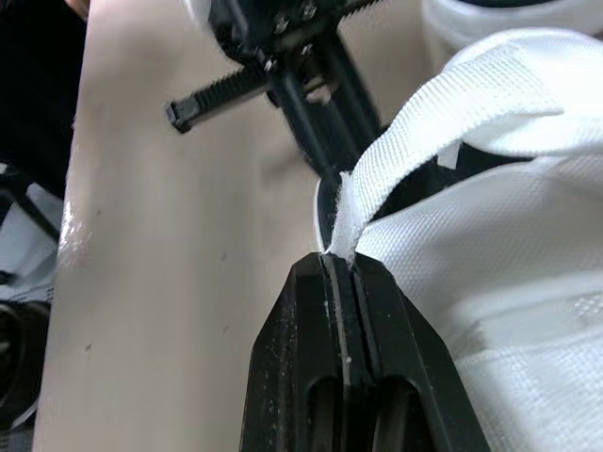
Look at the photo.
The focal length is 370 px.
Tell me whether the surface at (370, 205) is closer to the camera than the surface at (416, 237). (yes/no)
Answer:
yes
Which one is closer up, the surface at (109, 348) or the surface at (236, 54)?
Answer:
the surface at (236, 54)
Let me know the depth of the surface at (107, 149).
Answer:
approx. 23.9 cm
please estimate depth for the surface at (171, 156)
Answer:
approx. 22.0 cm
